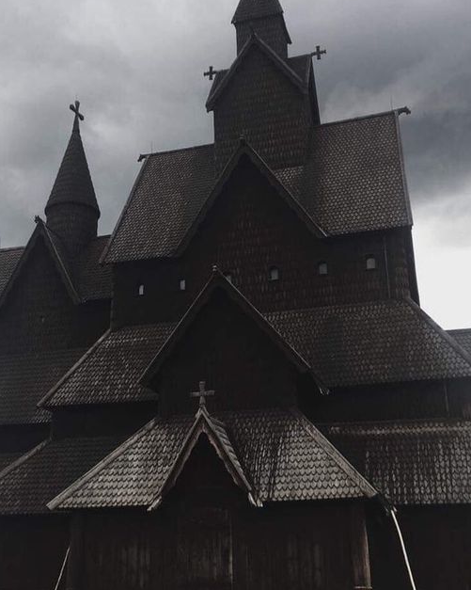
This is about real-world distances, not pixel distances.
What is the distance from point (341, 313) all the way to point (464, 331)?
4.40 m

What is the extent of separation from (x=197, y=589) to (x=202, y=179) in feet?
48.0

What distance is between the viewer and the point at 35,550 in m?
17.3

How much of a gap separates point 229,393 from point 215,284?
281 cm

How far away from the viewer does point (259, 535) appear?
49.0 ft

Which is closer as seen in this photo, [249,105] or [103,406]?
[103,406]

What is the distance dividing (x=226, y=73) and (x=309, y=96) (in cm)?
327

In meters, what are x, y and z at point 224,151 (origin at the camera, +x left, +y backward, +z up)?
(0.42, -24.45, 5.17)

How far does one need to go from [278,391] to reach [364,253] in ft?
18.4

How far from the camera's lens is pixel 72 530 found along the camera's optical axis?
1583 cm

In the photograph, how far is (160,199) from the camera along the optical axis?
24.6m

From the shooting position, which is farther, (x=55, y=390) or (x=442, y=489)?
(x=55, y=390)

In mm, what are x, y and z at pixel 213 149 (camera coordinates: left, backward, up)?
(826, -25579, 5523)

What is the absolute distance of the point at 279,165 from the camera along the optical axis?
23705 mm

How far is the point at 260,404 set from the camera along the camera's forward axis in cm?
1695

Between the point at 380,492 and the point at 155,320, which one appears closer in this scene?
the point at 380,492

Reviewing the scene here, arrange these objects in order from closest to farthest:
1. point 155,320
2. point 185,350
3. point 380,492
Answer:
point 380,492 → point 185,350 → point 155,320

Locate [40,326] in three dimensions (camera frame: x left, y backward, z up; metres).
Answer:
(6.97, -23.89, -1.14)

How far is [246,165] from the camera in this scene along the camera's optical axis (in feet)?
72.0

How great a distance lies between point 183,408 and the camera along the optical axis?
57.3ft

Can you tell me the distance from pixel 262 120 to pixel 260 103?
0.68 meters

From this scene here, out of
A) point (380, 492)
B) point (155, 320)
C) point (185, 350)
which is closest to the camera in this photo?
point (380, 492)

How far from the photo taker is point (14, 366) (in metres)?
23.2
